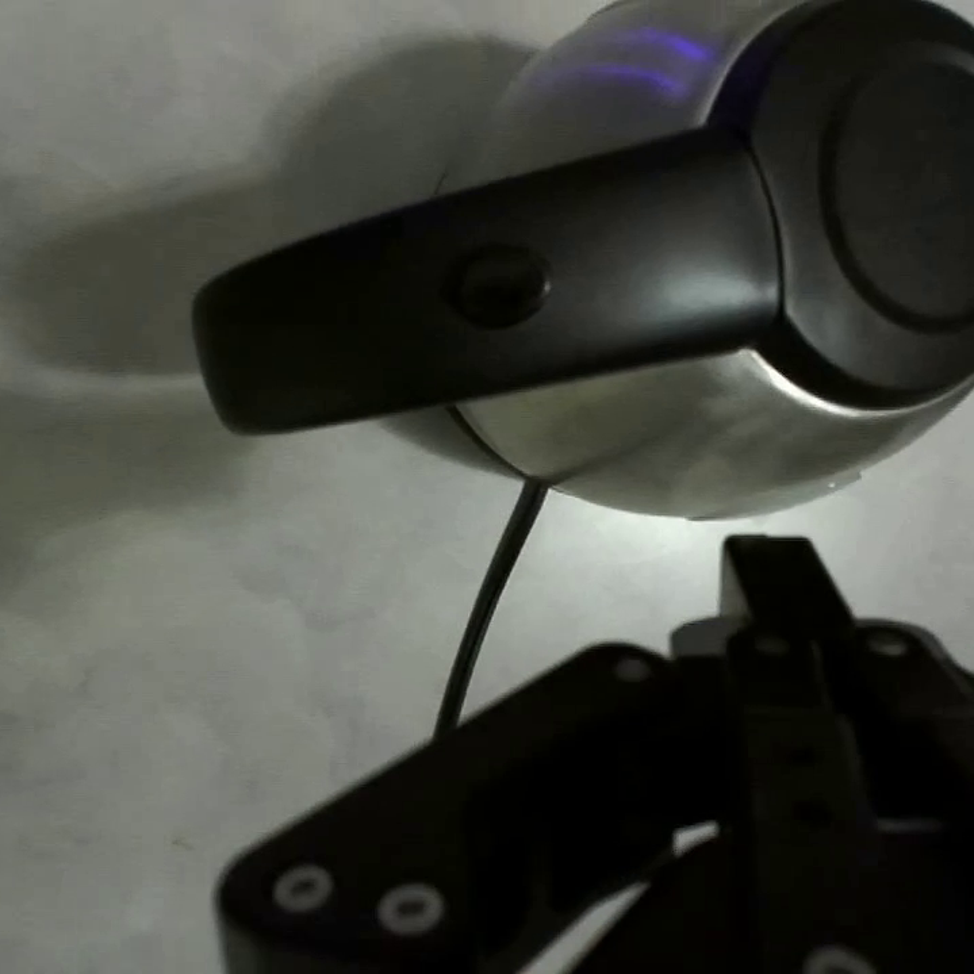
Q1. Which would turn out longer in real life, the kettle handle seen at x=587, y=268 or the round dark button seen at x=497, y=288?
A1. kettle handle

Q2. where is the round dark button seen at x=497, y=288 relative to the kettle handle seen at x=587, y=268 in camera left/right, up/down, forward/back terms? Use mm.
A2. left 16, then down 4, then back 2

